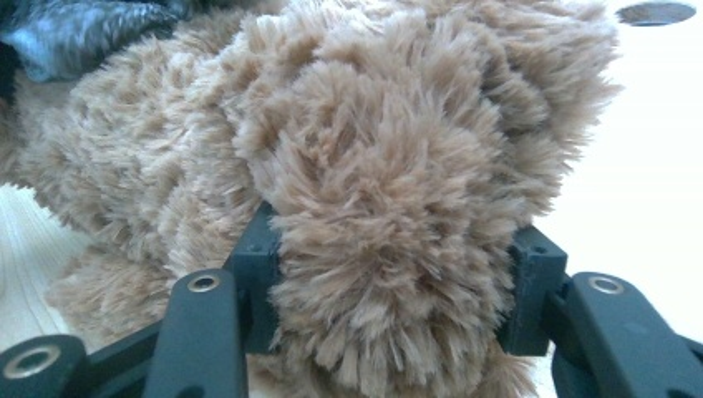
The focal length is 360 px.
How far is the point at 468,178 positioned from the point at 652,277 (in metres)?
0.11

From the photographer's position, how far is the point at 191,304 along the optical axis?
65mm

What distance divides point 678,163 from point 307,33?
0.600 ft

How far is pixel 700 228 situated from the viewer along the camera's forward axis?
14.0cm

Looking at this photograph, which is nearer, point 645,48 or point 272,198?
point 272,198

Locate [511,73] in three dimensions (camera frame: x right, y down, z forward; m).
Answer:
(0.034, -0.026, 0.076)

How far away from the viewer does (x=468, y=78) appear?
7.4 centimetres

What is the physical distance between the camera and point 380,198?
0.07 m

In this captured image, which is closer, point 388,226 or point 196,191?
point 388,226

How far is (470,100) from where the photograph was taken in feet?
0.24

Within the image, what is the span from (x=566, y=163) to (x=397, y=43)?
0.05m

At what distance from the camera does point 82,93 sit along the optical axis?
0.16 meters

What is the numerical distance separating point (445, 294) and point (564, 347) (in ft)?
0.08

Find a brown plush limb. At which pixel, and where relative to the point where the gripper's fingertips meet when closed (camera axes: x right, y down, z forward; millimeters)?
[390,249], offset (-1, 4, -39)

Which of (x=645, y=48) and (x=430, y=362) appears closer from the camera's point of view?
(x=430, y=362)

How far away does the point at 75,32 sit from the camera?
6.30 inches

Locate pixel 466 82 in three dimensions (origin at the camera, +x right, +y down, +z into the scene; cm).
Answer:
(2.4, -2.4, 7.4)

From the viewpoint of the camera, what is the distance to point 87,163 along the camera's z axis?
0.534 feet
